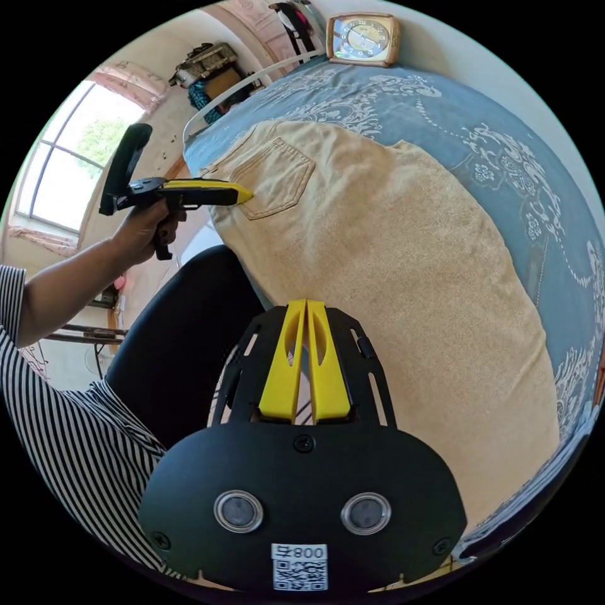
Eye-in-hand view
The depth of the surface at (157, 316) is 19.8 centimeters.
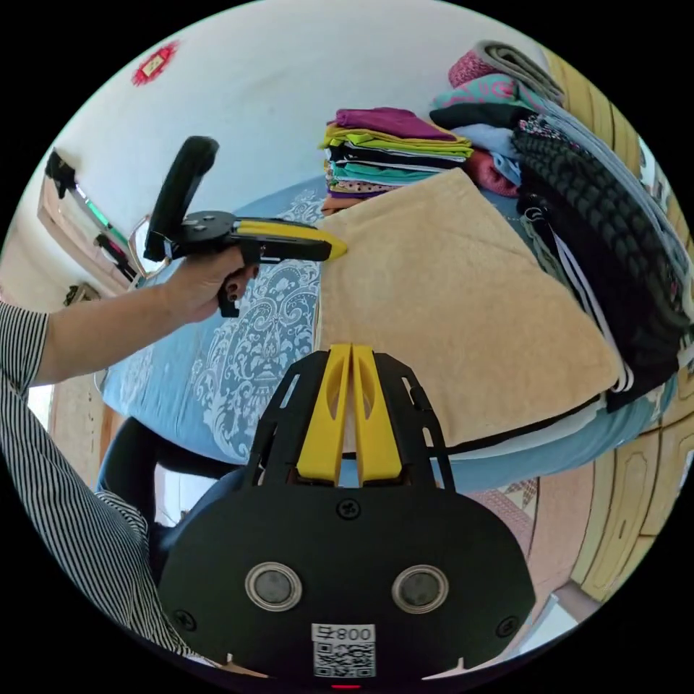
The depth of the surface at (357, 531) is 4.0 centimeters.
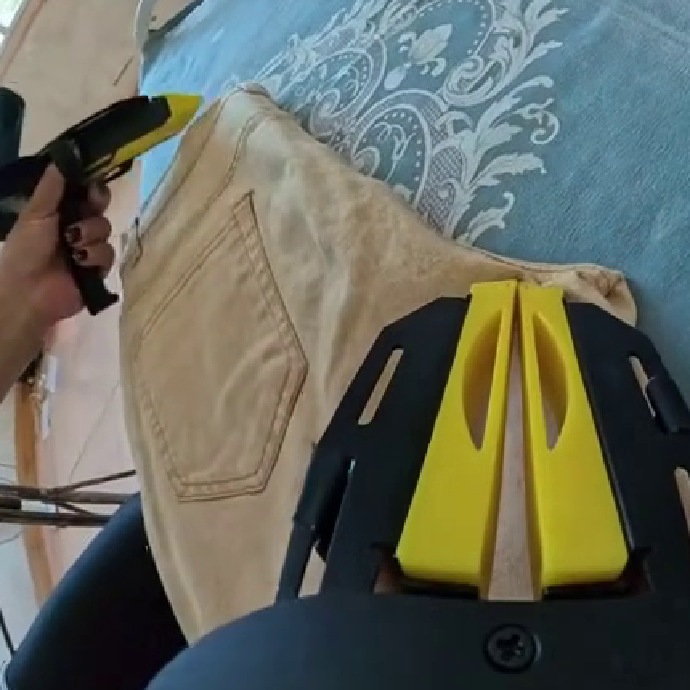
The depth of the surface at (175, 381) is 29.3 centimeters.
